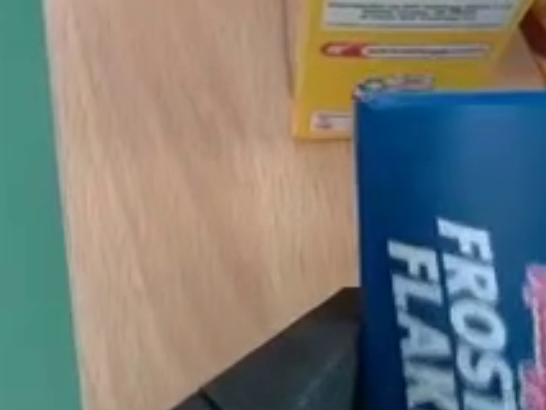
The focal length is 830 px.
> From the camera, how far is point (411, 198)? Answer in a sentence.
Seen from the camera, point (411, 198) lies at a depth of 8.7 centimeters.
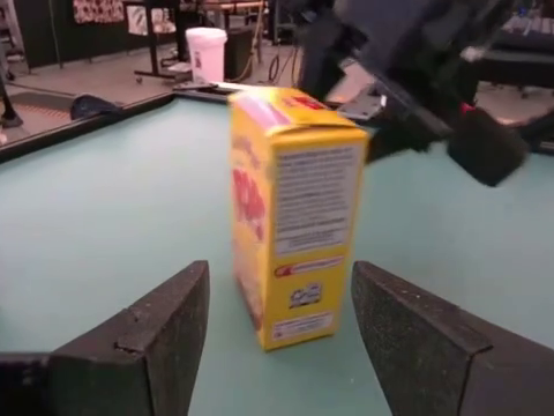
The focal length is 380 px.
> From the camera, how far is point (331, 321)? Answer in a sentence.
Seen from the camera, point (331, 321) lies at a depth of 20.7 centimeters.
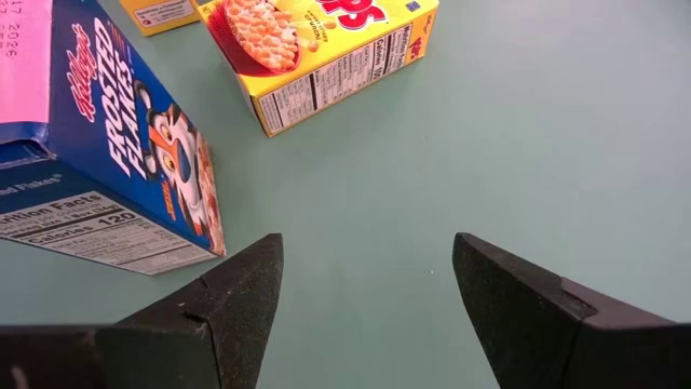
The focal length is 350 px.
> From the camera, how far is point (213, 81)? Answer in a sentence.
Seen from the camera, point (213, 81) lies at a depth of 23.4 centimeters.
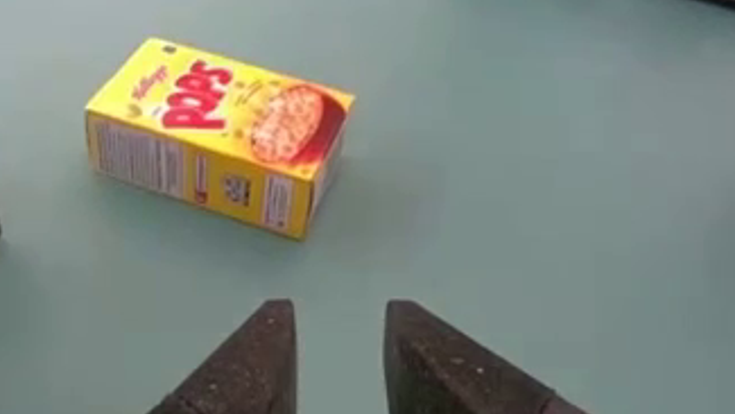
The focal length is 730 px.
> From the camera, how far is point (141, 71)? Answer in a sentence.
Seen from the camera, point (141, 71) lies at a depth of 37.5 centimeters.
